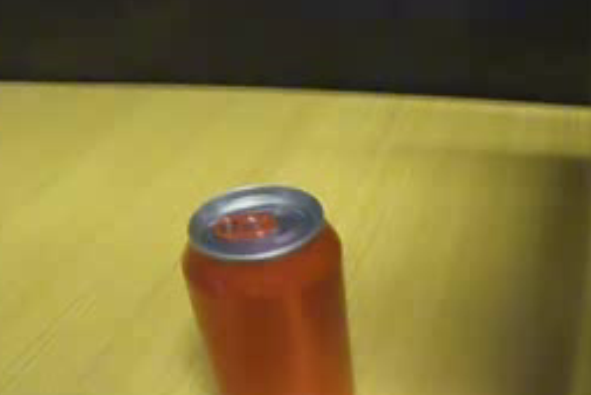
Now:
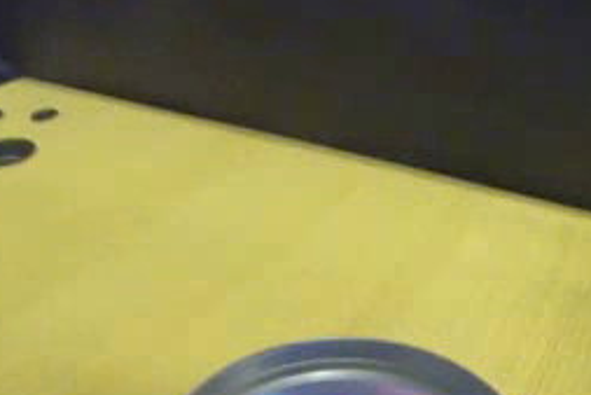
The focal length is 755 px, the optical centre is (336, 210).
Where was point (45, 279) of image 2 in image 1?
[5, 212]
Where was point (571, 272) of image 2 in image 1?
[392, 138]
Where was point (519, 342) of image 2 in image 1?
[355, 186]
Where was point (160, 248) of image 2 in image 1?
[86, 176]
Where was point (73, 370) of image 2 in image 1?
[42, 260]
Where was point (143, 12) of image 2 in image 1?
[36, 7]
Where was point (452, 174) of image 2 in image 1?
[296, 88]
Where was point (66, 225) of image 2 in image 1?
[11, 175]
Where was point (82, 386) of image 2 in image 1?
[51, 268]
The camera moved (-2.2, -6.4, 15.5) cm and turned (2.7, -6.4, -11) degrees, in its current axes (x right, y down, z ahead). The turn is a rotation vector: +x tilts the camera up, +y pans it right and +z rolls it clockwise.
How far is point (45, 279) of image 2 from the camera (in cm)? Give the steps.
Match in image 1: (5, 212)
Lens distortion: too large to triangulate
Depth ≈ 43.3 cm
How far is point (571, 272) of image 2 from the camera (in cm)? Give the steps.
Match in image 1: (392, 138)
Lens distortion: too large to triangulate
Depth ≈ 43.7 cm
